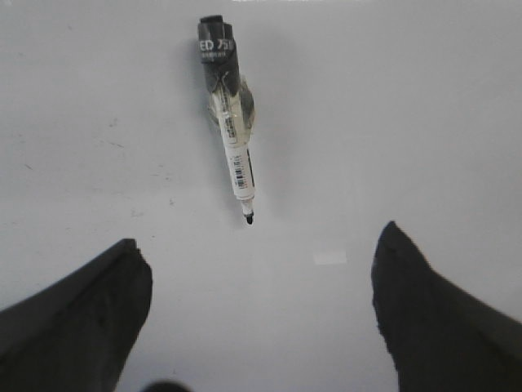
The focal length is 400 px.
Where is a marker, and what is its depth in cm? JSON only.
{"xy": [231, 102], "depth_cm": 23.5}
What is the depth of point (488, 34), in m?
0.268
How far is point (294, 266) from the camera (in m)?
0.318
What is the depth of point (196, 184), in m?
0.280
